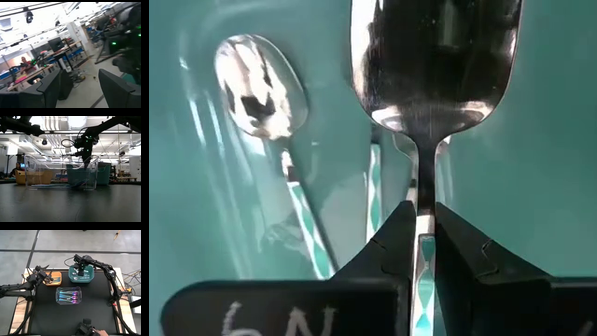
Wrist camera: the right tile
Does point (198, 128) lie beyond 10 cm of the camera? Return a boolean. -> True
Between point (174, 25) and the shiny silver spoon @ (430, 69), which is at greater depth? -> Point (174, 25)
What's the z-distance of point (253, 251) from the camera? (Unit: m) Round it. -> About 0.21 m
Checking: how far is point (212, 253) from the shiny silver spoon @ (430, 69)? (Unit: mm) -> About 184 mm
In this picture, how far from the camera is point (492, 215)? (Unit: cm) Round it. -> About 21 cm
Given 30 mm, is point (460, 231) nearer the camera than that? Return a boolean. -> False
